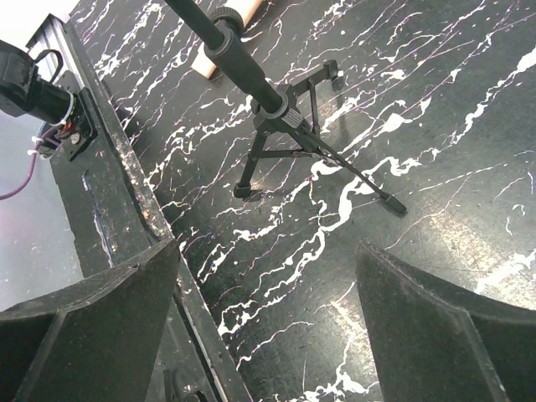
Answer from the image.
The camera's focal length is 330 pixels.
Q: What is the projected distance from the fingertips to the stand near (276, 112) along the approach direction? In millimeters, please. Roughly is fine.
A: It's 123 millimetres.
Q: Sideways adjustment for the stand near (276, 112)? In millimeters, please. Roughly is fine.
A: Close to 7 millimetres to the right.
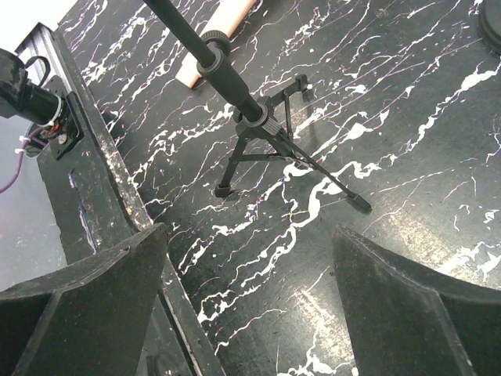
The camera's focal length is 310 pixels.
Q: What is the projected distance from the fingertips to the stand near (254, 117) along the approach direction? In millimeters, please. Roughly is fine.
A: It's 120 millimetres.
Q: Sideways adjustment for the stand near (254, 117)? In millimeters, please. Roughly is fine.
A: Close to 4 millimetres to the right.
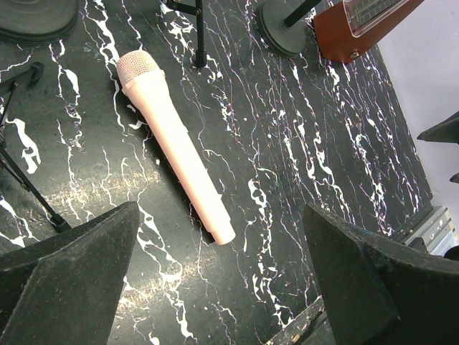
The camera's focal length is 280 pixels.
Q: What is the projected distance from the fingertips to the white microphone near (142, 79) along the approach direction? In millimeters, please. Roughly is fine.
A: It's 178 millimetres.
Q: Sideways adjustment for the stand near (29, 77)? In millimeters, please. Roughly is fine.
A: Close to 175 millimetres to the left.
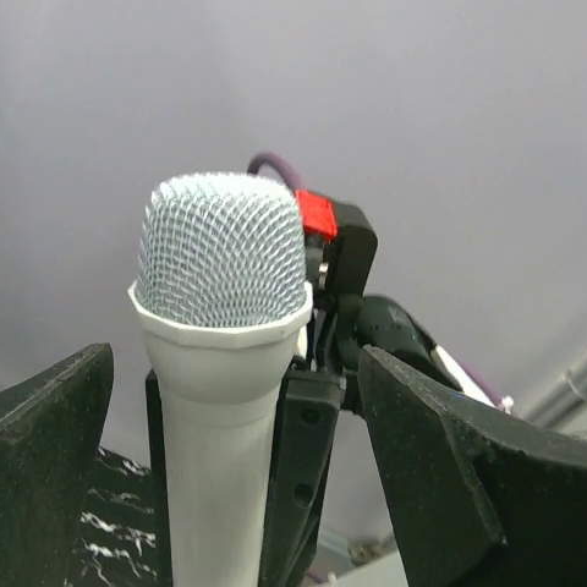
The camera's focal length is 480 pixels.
Q: Sideways adjustment for the white microphone near (220, 294)? In millimeters, please. Roughly is fine.
A: Close to 3 millimetres to the left.
